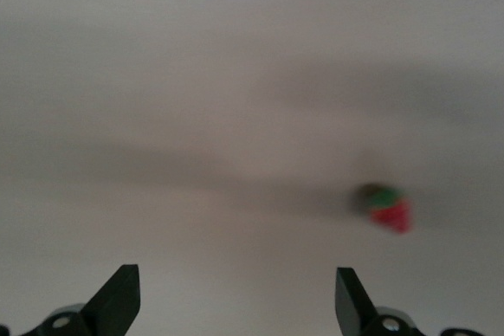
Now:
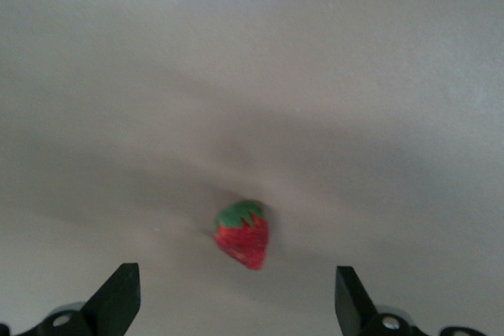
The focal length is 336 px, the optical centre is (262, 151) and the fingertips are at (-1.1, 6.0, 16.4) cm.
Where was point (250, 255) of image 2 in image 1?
[399, 225]
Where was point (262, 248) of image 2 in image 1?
[408, 219]
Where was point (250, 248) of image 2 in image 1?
[399, 220]
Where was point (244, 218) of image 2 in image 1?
[391, 200]
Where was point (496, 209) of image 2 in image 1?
out of view
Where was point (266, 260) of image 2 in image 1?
[412, 226]
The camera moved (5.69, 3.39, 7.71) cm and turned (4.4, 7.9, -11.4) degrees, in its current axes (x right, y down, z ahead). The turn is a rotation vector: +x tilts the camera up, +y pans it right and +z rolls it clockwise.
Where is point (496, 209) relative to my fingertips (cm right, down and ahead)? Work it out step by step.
Same point in image 1: out of view, so can't triangulate
Depth by eye ~ 20.5 cm
Right of the camera = (x - centre x) * depth / focal length = (496 - 262) * 20.5 / 336 = 14.3 cm
Down from the camera = (y - centre y) * depth / focal length = (209 - 151) * 20.5 / 336 = 3.5 cm
Offset = (right, down, depth) - fingertips = (14.3, 3.5, 20.5) - (-1.1, 6.0, 16.4) = (15.4, -2.5, 4.1) cm
Between the fingers? no
